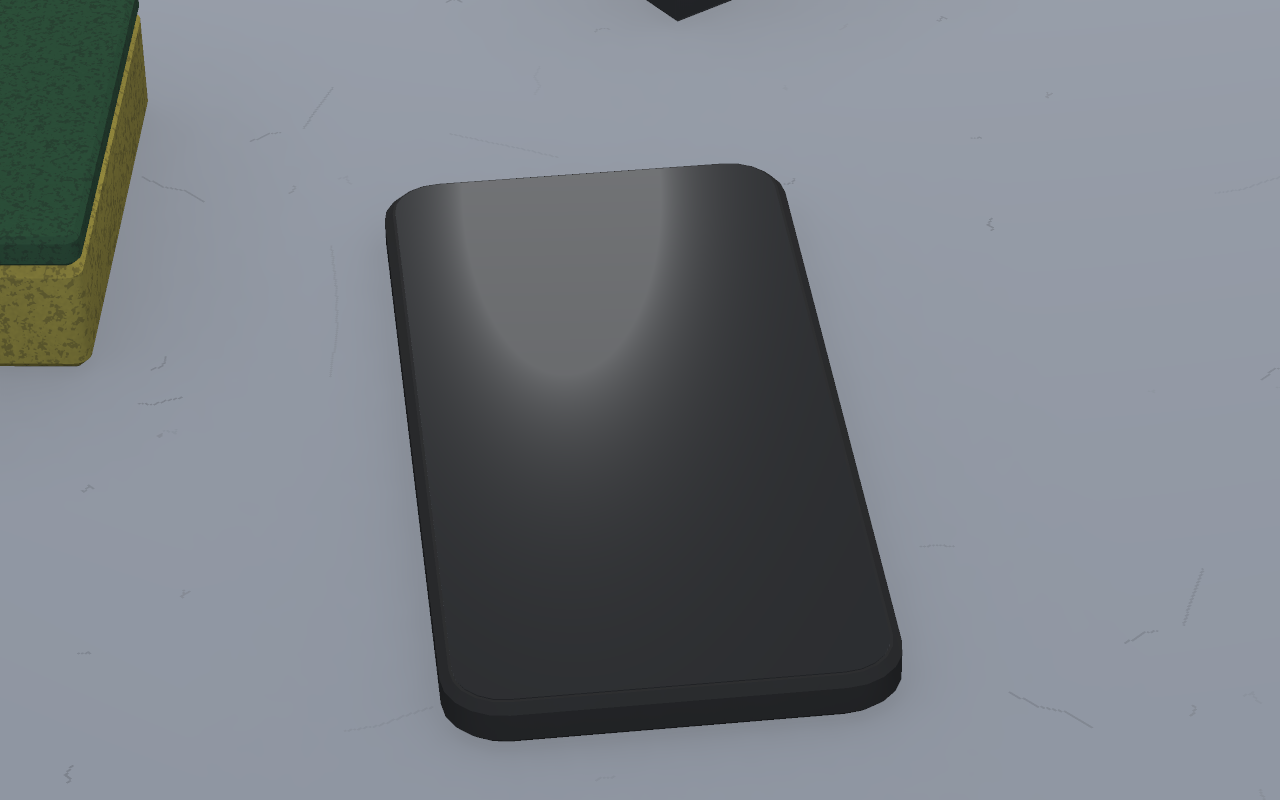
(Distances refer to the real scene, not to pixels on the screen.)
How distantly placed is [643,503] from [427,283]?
75 millimetres

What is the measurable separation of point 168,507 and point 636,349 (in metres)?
0.086

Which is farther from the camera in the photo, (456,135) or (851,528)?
(456,135)

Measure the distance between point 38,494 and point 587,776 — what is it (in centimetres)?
11.9

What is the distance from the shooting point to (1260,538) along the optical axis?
70.8cm

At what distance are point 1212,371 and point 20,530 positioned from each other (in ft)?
0.682

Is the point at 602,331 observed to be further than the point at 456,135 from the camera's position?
No

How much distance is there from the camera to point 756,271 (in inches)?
29.89

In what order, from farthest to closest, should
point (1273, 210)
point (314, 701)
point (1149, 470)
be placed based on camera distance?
1. point (1273, 210)
2. point (1149, 470)
3. point (314, 701)

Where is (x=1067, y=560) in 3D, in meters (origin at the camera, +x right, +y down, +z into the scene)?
(0.070, 0.026, 0.704)

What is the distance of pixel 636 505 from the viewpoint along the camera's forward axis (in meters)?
0.704

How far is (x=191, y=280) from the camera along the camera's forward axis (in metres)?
0.774

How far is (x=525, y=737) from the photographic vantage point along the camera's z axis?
0.666 meters

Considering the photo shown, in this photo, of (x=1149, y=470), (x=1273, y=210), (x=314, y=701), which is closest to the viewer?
(x=314, y=701)

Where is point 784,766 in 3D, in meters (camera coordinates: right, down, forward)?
(0.022, 0.057, 0.663)

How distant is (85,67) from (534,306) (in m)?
0.098

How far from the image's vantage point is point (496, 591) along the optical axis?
686 mm

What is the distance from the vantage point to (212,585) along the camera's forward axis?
70.1 cm

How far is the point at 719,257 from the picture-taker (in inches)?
30.03

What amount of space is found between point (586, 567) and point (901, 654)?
54 mm

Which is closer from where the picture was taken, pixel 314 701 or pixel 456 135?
pixel 314 701

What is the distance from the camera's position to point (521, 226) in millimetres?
772

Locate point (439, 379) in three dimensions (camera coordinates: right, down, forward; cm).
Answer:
(-3.4, -0.4, 73.4)
